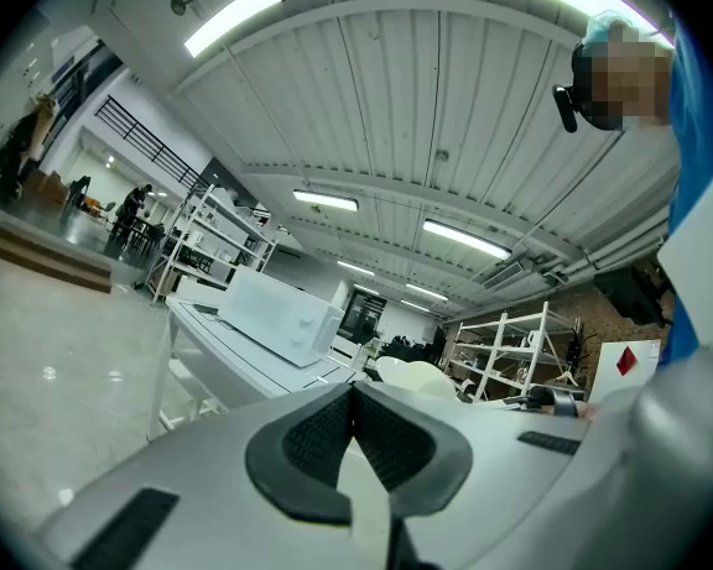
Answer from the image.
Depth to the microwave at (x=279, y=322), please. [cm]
Estimated at 62.7 cm.
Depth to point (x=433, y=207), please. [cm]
Estimated at 247.2 cm.
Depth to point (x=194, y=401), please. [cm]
Estimated at 58.3 cm.
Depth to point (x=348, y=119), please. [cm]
Estimated at 163.1 cm.
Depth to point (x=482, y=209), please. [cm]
Estimated at 195.6 cm.
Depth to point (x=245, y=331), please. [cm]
Estimated at 63.4 cm.
